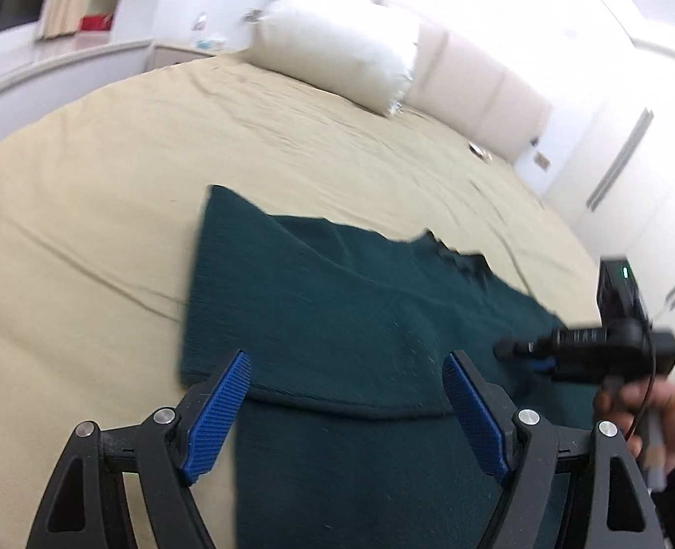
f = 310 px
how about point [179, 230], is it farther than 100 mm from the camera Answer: Yes.
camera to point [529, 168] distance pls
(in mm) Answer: 2244 mm.
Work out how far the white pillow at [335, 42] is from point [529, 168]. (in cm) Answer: 221.5 cm.
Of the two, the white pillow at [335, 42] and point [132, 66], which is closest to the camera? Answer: The white pillow at [335, 42].
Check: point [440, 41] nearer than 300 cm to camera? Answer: Yes.
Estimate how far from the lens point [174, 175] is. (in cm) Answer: 27.5 cm.
